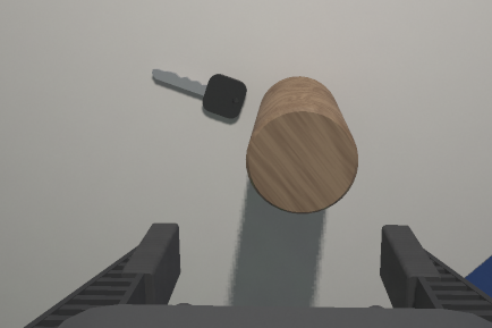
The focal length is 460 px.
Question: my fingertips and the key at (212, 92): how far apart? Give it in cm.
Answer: 14.8

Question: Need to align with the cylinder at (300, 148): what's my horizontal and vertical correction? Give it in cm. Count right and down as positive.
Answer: [+0.9, -1.7]

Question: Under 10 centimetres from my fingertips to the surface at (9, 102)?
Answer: no

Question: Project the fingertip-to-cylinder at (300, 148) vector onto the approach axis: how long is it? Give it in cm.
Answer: 5.7

